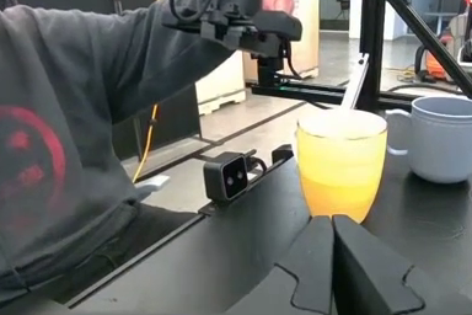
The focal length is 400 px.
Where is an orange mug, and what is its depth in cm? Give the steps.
Pixel: (341, 164)
Opposite edges: (297, 158), (382, 168)
Span in pixels = √((382 - 297)² + (168 - 158)²) = 86 px
Real span ≈ 8.2 cm
Distance = focal length × real span / span in pixels = 400 × 8.2 / 86 = 38.1 cm
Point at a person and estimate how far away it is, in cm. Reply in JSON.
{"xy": [6, 150], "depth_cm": 52.2}
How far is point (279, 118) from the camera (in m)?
3.420
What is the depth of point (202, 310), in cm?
30.3
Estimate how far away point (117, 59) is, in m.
0.615
